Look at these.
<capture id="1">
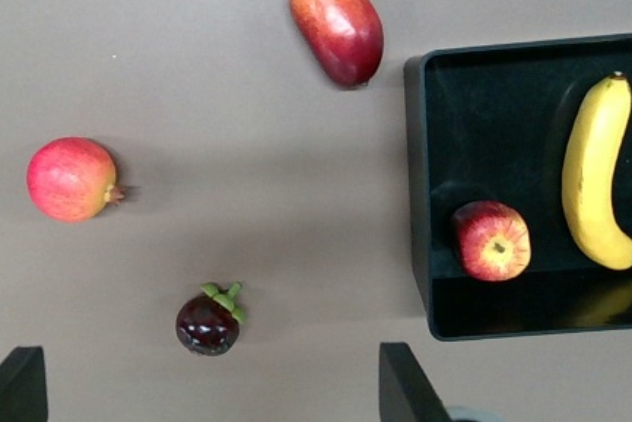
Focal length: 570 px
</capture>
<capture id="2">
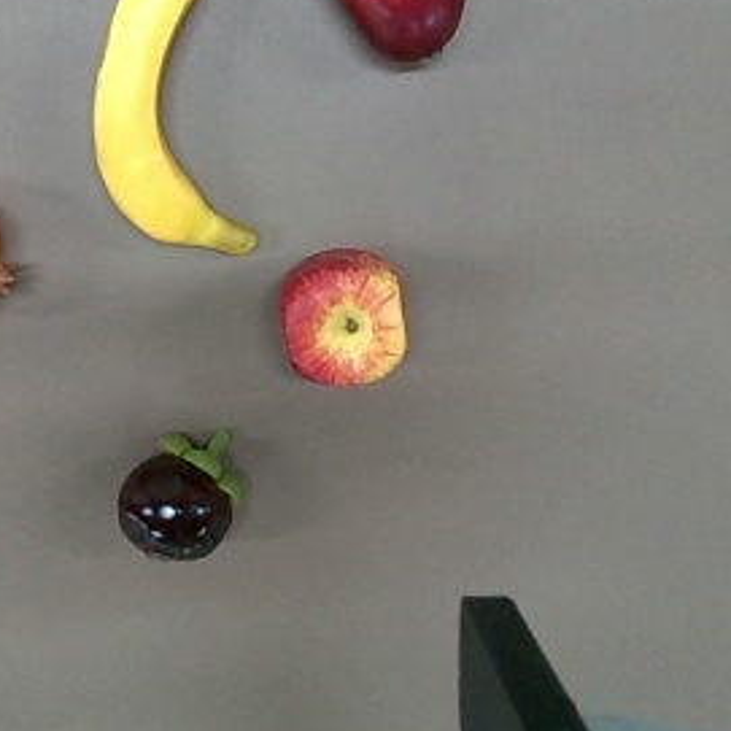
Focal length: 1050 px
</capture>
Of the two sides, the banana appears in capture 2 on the left.
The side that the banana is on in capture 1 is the right.
